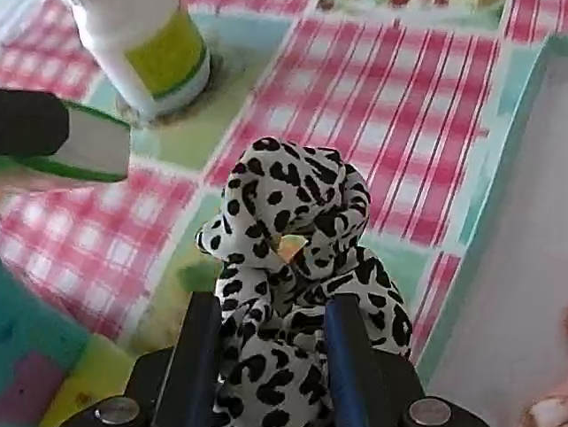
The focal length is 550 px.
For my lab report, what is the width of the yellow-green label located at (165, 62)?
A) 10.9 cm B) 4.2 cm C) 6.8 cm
B
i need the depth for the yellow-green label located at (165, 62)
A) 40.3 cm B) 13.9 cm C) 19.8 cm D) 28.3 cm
D
